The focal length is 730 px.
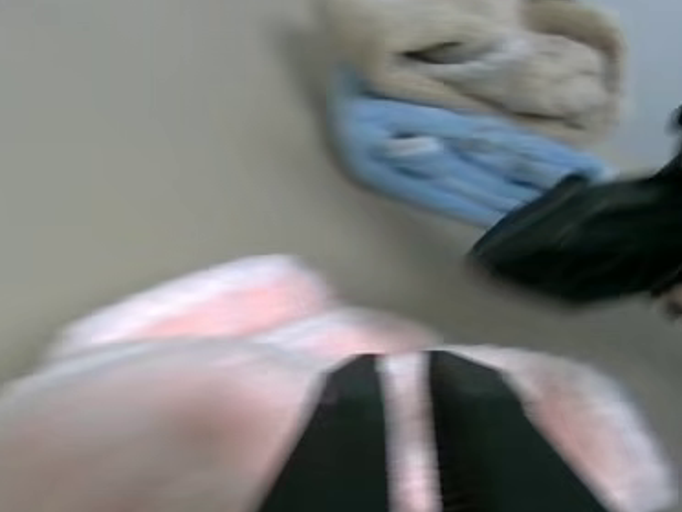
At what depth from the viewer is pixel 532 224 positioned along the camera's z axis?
187 mm

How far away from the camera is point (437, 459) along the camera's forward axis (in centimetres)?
7.9

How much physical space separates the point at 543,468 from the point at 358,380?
0.025 meters

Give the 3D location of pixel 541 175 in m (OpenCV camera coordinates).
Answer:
(0.102, -0.041, 0.375)

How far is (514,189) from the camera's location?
380 mm

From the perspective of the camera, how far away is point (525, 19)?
15.92 inches

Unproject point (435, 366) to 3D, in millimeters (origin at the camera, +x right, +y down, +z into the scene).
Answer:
(12, 14, 93)

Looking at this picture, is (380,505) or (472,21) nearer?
(380,505)

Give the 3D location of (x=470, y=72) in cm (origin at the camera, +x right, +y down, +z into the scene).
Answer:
(6.5, -9.2, 37.7)

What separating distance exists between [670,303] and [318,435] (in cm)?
16.6

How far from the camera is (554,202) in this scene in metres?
0.194

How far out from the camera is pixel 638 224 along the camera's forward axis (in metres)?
0.188

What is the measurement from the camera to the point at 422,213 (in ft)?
1.239

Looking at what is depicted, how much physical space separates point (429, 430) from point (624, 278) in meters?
0.128

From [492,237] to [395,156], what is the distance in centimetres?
18.5

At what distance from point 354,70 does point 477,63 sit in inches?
2.46

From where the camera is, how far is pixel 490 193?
0.379 m

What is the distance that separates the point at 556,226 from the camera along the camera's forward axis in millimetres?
185
